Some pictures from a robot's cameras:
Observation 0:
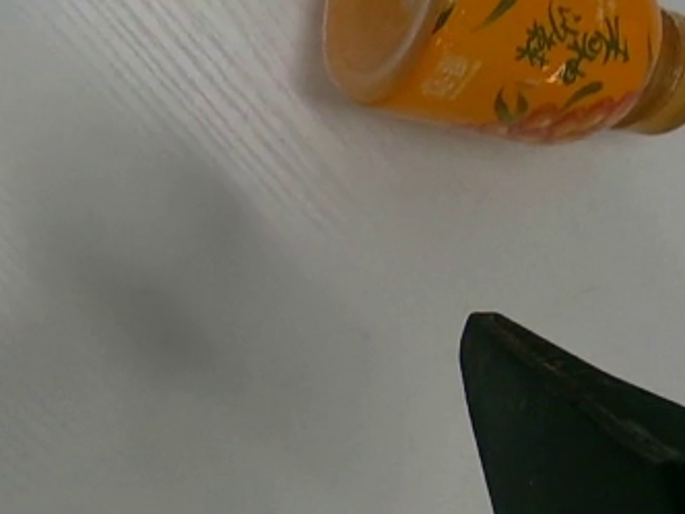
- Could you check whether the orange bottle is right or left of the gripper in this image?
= right
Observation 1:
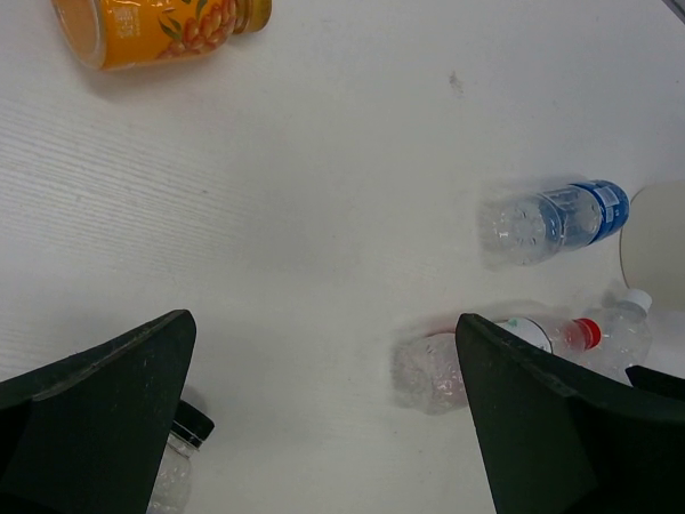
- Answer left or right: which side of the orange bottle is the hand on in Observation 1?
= right
